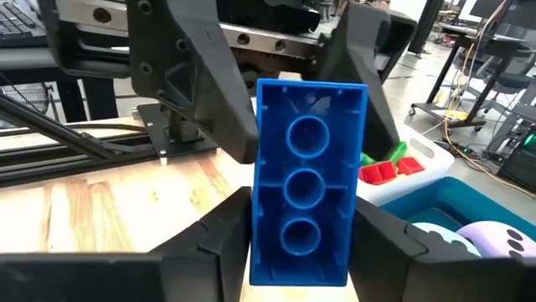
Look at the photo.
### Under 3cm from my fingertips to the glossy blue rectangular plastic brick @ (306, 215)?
Yes.

